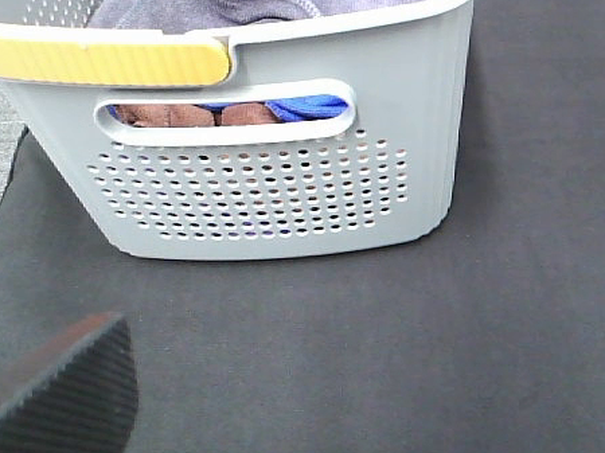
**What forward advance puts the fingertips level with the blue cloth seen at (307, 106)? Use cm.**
30.7 centimetres.

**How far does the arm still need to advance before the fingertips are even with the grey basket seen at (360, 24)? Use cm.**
18.3 centimetres.

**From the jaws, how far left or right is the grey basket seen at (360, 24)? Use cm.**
Left by 1.3 centimetres.

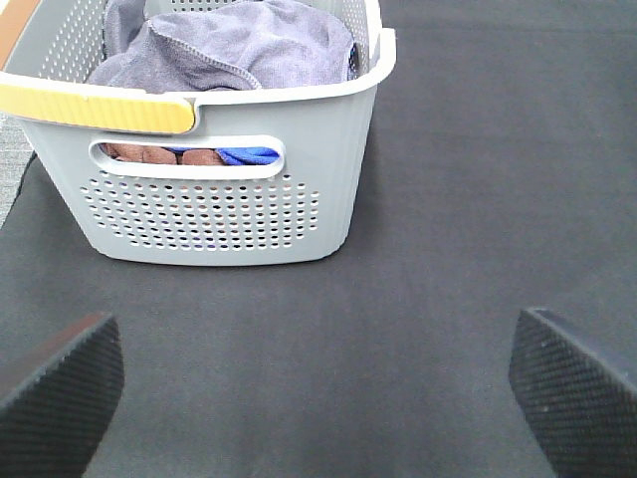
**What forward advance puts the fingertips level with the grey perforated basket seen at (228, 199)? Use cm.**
22.9 centimetres.

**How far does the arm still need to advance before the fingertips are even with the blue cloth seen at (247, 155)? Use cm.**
30.0 centimetres.

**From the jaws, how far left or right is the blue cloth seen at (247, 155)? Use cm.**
Left by 5.3 centimetres.

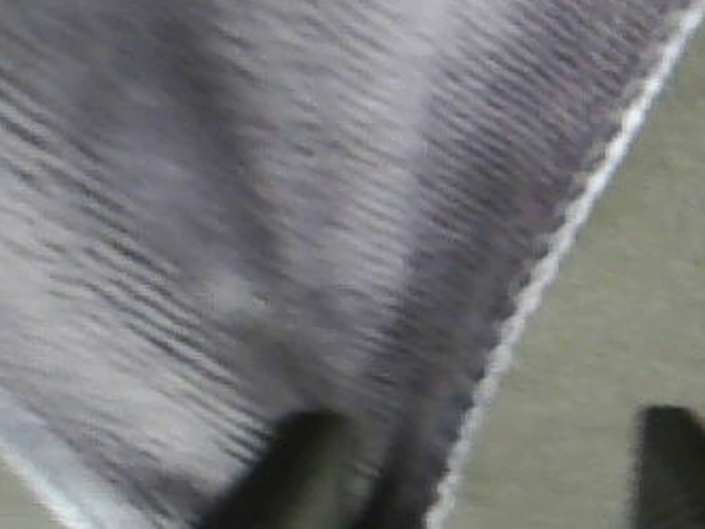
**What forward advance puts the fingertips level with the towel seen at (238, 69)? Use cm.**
1.7 centimetres.

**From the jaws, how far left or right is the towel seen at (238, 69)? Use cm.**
Left by 2.8 centimetres.

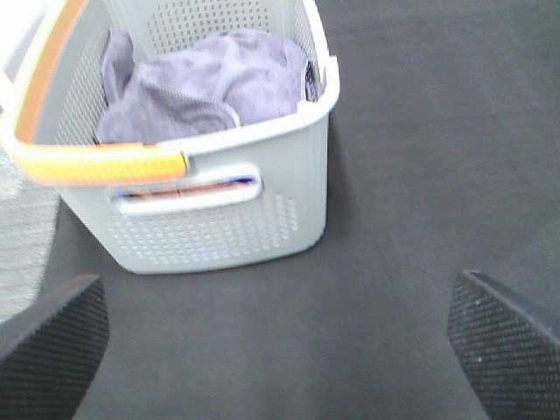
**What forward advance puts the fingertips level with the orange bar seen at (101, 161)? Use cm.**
19.0 centimetres.

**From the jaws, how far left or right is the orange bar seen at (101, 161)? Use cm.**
Left by 12.1 centimetres.

